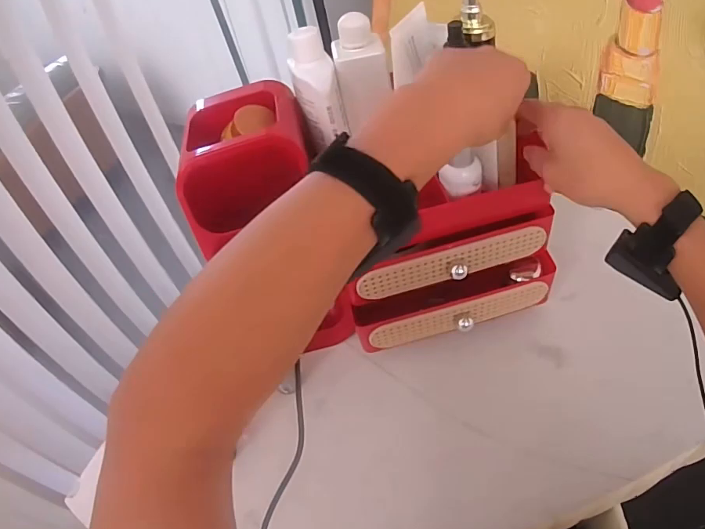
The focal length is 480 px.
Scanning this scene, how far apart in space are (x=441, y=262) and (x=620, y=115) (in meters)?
0.556

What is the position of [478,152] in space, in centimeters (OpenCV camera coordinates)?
(11.4, -10.2, 42.1)

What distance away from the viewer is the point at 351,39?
420 millimetres

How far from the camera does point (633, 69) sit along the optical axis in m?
0.681

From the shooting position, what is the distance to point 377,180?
259 mm

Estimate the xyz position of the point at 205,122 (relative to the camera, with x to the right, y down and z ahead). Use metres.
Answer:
(-0.147, -0.139, 0.445)

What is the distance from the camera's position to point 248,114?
43.8 centimetres

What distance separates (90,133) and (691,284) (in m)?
0.839

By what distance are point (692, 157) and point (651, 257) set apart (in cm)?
57.0

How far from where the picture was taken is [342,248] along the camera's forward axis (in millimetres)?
253

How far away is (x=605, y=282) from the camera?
20.88 inches

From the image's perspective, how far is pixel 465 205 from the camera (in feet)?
1.430

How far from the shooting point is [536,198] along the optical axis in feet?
1.454

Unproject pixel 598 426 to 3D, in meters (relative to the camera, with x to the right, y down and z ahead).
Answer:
(0.258, 0.173, 0.439)

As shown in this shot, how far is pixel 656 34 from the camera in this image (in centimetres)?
63.4
